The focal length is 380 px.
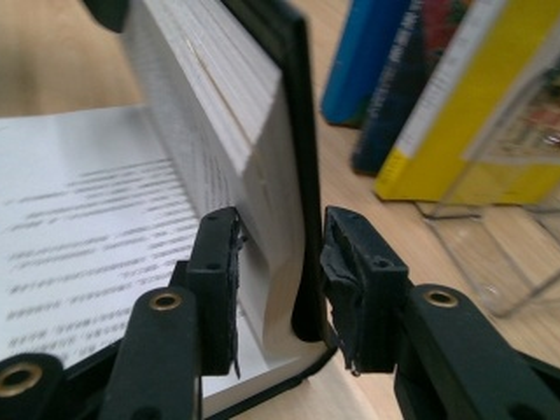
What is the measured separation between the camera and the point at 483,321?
65 millimetres

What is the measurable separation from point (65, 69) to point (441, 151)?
315 millimetres

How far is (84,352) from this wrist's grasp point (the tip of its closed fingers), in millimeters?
116

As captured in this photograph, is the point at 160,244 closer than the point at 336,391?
No

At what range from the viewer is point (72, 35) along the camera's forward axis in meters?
0.36

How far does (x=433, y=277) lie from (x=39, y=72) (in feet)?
1.15

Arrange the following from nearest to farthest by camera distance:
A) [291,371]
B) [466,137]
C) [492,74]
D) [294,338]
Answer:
[294,338]
[291,371]
[492,74]
[466,137]

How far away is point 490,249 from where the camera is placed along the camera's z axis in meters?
0.28

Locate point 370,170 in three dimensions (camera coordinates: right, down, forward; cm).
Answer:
(6.9, -3.1, 30.1)

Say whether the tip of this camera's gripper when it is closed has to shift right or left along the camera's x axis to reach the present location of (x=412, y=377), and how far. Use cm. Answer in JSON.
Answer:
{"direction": "right", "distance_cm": 2.5}

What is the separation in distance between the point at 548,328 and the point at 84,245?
277mm

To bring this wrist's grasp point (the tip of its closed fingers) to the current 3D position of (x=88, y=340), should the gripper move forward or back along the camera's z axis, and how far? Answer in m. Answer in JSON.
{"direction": "forward", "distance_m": 0.055}

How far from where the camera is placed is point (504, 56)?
0.690ft

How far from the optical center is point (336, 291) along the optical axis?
0.08 meters

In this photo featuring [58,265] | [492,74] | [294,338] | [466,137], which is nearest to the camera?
[294,338]

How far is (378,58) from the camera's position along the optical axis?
0.31 metres

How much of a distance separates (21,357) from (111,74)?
1.094 feet

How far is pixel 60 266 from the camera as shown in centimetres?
19.1

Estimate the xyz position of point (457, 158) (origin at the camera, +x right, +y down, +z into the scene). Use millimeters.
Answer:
(118, -34, 263)

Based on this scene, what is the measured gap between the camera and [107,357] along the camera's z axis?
0.207ft

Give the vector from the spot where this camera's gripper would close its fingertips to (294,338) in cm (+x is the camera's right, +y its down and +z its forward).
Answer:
(0.6, 4.3, 3.6)

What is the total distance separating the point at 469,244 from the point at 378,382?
0.434 feet

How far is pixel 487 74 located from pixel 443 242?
11.1 centimetres

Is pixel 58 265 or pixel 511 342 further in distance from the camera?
pixel 511 342

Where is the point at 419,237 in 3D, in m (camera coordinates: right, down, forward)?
(0.095, 0.019, 0.271)

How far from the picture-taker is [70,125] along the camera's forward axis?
0.27m

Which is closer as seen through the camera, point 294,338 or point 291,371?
point 294,338
